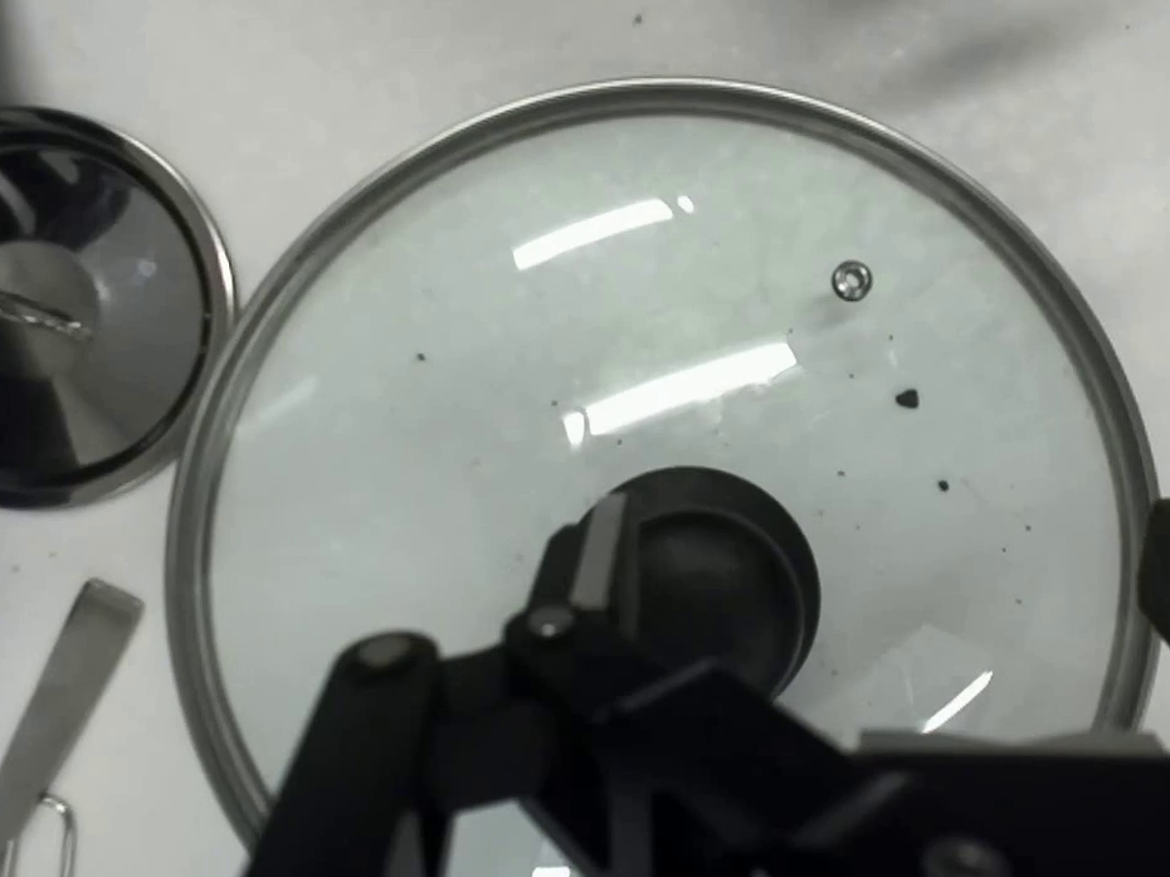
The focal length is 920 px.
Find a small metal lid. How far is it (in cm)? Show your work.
Pixel: (72, 306)
Endpoints: (70, 116), (70, 502)
Apparent span = 502 - 116 = 386 px
True span ≈ 10.0 cm
Distance = focal length × true span / apparent span = 920 × 10.0 / 386 = 23.8 cm
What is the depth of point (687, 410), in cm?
24.7
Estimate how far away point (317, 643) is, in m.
0.246
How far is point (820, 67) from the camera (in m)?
0.251
